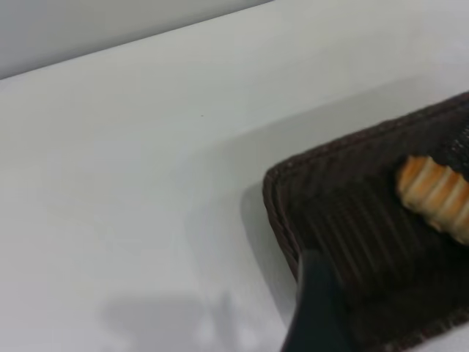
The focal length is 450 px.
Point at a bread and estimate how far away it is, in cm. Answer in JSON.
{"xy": [436, 198], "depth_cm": 48.0}
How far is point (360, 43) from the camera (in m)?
0.60
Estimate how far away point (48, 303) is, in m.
0.46
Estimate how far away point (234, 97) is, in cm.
55.8
